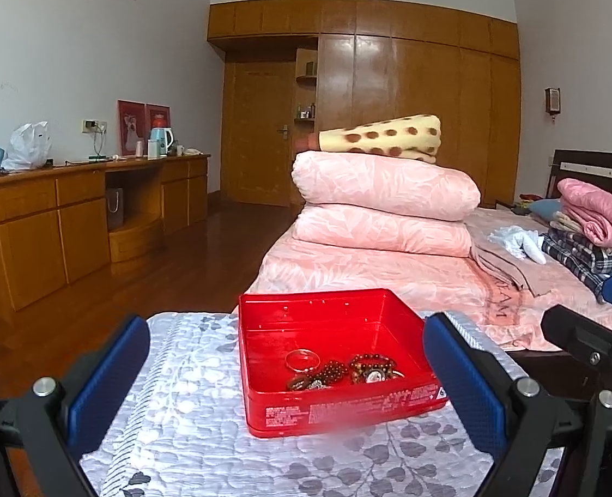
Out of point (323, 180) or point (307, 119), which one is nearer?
point (323, 180)

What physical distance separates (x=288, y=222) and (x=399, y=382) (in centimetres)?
309.0

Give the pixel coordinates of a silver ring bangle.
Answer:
(303,359)

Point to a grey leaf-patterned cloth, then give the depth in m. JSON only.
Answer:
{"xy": [285, 492], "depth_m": 0.248}

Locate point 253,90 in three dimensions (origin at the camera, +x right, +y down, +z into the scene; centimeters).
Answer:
(-66.4, -202.1, 392.4)

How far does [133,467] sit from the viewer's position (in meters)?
0.24

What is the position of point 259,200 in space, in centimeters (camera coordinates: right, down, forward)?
(-59.1, -61.5, 424.2)

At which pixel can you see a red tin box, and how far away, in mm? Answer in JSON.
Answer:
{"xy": [329, 411], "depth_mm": 317}

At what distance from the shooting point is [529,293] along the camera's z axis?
870 millimetres

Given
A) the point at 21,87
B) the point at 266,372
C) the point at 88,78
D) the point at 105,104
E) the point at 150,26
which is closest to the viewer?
the point at 266,372

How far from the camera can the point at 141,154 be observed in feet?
7.01

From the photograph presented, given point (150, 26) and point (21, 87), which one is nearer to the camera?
point (21, 87)

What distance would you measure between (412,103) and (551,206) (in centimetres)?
198.2

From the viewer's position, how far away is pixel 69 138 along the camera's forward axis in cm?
172.3

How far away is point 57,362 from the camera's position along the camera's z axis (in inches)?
37.70

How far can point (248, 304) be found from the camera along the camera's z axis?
1.654 feet

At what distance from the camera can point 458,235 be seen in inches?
42.99

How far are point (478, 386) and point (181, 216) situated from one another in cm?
276.2

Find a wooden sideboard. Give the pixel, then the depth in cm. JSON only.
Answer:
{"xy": [78, 219], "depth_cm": 145.5}

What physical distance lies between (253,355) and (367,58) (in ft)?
11.55

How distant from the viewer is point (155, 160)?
2.03 meters
